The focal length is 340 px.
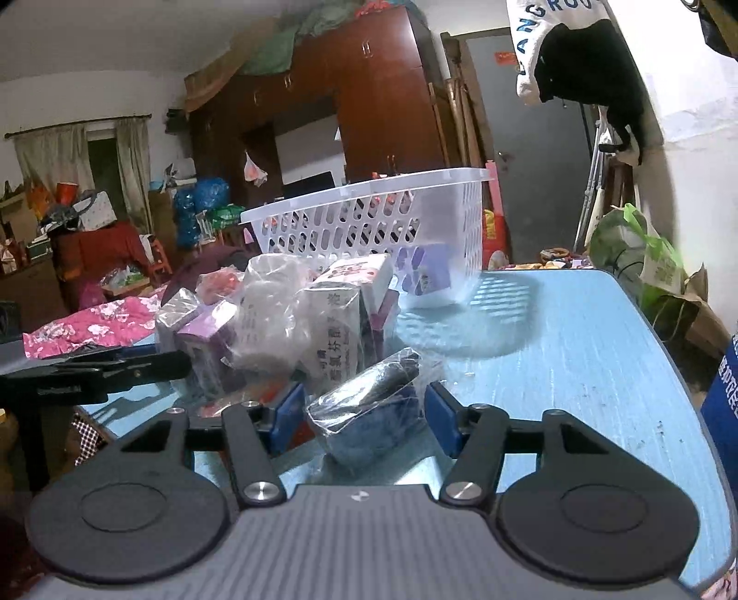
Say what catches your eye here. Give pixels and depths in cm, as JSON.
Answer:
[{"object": "white basket", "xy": [369, 222], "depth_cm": 32.2}, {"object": "blue table", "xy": [577, 351], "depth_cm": 20.6}]

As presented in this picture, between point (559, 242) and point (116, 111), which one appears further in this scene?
point (116, 111)

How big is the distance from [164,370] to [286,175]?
3.636 metres

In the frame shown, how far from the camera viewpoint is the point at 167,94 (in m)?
3.164

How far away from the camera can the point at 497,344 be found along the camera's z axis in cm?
24.3

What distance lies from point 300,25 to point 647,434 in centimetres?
337.4

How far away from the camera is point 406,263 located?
32.6 centimetres

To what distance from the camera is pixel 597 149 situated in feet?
4.300

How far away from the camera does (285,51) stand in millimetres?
2331

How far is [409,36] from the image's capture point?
1.930 m

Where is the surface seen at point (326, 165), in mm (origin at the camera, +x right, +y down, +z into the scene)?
(-385, -1400, 3179)

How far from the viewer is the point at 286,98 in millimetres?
2557

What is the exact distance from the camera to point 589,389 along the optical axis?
16.6cm

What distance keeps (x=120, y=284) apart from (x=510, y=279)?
312.6cm

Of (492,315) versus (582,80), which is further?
(582,80)

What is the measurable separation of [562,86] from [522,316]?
42.91 inches

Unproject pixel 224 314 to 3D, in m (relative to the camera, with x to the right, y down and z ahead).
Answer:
(-0.095, 0.004, 0.218)

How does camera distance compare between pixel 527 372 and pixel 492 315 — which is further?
pixel 492 315
